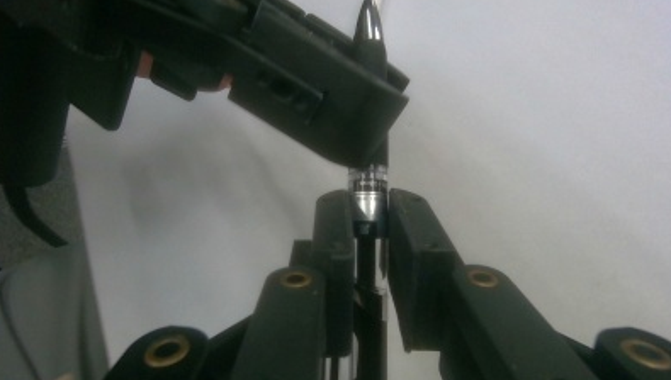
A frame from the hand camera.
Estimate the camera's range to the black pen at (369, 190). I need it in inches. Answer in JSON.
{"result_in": 3.6}
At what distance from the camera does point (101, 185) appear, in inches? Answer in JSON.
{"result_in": 7.9}
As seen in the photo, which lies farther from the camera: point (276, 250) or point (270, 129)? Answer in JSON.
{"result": "point (270, 129)"}
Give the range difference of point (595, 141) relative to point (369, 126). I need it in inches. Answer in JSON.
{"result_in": 4.6}
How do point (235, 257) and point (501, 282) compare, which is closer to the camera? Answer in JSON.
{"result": "point (501, 282)"}
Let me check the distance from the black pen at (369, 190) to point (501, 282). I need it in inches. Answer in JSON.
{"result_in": 1.5}
